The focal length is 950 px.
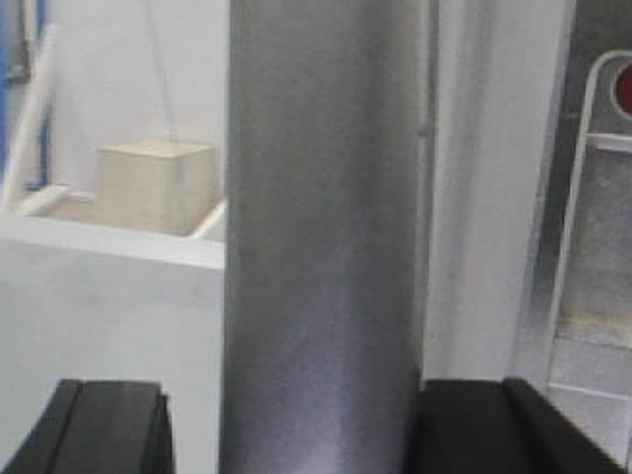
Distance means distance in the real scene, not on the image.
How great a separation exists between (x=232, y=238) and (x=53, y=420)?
1.03 inches

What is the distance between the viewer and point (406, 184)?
10.2cm

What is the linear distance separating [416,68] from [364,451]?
41mm

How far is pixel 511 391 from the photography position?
106 millimetres

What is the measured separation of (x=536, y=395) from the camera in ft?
0.350

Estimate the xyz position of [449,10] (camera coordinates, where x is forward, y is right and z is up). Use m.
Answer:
(0.245, 0.034, 0.058)

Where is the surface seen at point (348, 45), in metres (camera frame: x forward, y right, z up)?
(0.097, 0.003, 0.020)

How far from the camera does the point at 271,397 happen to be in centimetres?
10.3

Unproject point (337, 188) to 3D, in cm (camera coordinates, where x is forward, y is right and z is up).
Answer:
(9.9, 0.2, 0.5)

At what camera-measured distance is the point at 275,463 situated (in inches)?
4.09

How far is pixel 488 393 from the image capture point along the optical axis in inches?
4.17

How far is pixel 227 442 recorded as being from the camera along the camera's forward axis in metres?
0.109

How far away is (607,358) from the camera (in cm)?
22.9

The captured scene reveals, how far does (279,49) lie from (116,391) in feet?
0.132

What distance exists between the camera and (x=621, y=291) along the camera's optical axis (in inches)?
8.63
